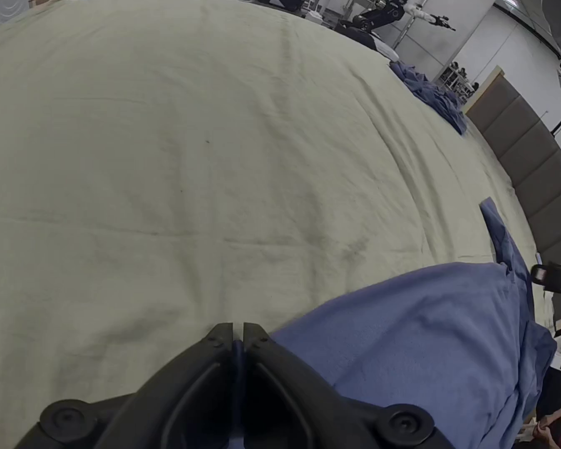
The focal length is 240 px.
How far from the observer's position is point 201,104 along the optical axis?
6.87 inches

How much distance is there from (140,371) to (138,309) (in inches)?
1.18

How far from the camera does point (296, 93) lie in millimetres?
241

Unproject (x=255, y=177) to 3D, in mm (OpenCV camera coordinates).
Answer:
(-16, -32, 157)

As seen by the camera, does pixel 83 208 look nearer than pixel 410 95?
Yes

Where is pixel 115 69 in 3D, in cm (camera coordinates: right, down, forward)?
(-15.9, -16.0, 16.3)

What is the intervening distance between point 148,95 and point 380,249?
0.740 ft

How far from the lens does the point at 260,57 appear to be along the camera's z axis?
266 mm

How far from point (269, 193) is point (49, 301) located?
0.144m

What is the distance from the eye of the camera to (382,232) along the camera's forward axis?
0.598ft

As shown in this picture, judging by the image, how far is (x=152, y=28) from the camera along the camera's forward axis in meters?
0.232

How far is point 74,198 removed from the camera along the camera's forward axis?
0.099 metres

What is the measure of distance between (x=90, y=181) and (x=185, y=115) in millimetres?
90

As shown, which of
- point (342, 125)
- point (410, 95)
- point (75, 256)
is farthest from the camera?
point (410, 95)

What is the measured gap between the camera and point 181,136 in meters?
0.150

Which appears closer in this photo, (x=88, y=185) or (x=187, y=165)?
(x=88, y=185)

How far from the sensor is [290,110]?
0.216 meters

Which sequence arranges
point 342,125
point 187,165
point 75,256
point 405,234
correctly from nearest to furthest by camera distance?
point 75,256, point 187,165, point 405,234, point 342,125

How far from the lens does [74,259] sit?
8.7cm

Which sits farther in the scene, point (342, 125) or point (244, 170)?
point (342, 125)

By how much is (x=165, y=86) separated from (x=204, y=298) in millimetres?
186

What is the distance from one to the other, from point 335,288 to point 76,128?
0.212 meters

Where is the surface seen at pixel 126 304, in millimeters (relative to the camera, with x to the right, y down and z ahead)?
(-71, 38, 90)
